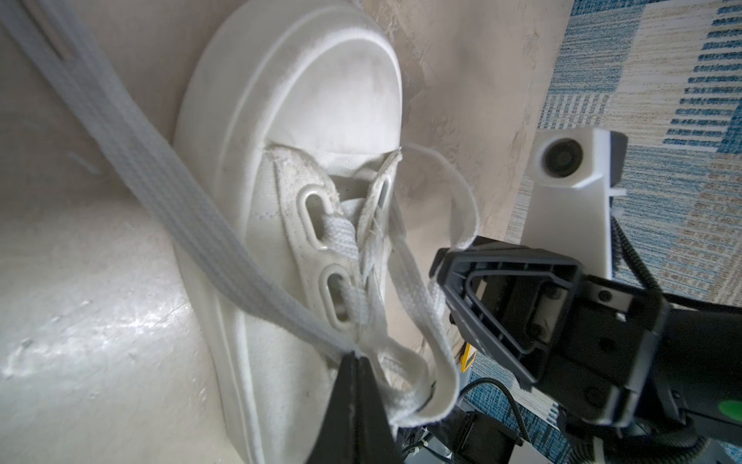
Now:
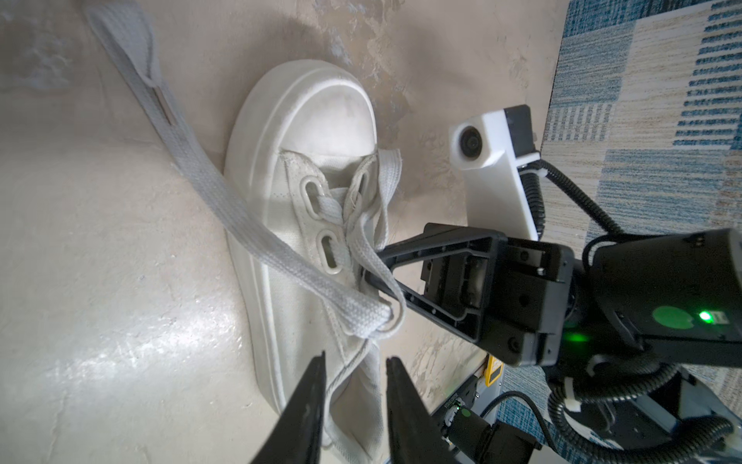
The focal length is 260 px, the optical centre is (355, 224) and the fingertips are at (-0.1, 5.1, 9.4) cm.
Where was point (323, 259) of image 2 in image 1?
[329, 309]
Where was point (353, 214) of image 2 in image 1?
[370, 239]
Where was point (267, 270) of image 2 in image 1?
[244, 323]
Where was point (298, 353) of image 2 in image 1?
[288, 432]
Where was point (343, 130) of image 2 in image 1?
[365, 113]
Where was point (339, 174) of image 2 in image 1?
[349, 177]
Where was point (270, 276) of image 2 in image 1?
[248, 333]
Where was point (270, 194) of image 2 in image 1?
[250, 214]
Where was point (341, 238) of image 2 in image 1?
[357, 278]
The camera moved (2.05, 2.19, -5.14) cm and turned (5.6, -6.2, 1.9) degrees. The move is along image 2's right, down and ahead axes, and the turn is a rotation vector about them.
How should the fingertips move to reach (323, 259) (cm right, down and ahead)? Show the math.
In image 1: (329, 309)
Lens distortion: small
Corrected for the turn = (329, 309) rotated by (-5.6, 6.2, -1.9) degrees = (360, 338)
Disparity in y = 338 - 259 = 79 px
Pixels from centre = 338 - 224 = 114 px
Depth = (focal length · move down - pixels from centre · move ahead) / disparity = (260 · 2.19 - 114 · (-5.14)) / 79 = (569.4 - (-585.96)) / 79 = 1155.36 / 79 = 14.6 cm
Right of the camera = (x - centre x) · depth / focal length = (323 - 355) · 14.6 / 260 = -1.8 cm
Down from the camera = (y - centre y) · depth / focal length = (259 - 224) · 14.6 / 260 = 2.0 cm
Offset = (right, down, depth) - fingertips = (-1.8, 2.0, 14.6) - (-0.1, 5.1, 9.4) = (-1.7, -3.1, 5.2) cm
Is that point where the fingertips would close? no
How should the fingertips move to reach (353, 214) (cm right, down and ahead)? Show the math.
In image 1: (370, 239)
Lens distortion: small
Corrected for the turn = (370, 239) rotated by (-5.6, 6.2, -1.9) degrees = (400, 264)
Disparity in y = 264 - 214 = 50 px
Pixels from centre = 264 - 224 = 40 px
Depth = (focal length · move down - pixels from centre · move ahead) / disparity = (260 · 2.19 - 40 · (-5.14)) / 50 = (569.4 - (-205.6)) / 50 = 775 / 50 = 15.5 cm
Right of the camera = (x - centre x) · depth / focal length = (353 - 355) · 15.5 / 260 = -0.1 cm
Down from the camera = (y - centre y) · depth / focal length = (214 - 224) · 15.5 / 260 = -0.6 cm
Offset = (right, down, depth) - fingertips = (-0.1, -0.6, 15.5) - (-0.1, 5.1, 9.4) = (0.0, -5.7, 6.1) cm
Is that point where the fingertips would close? no
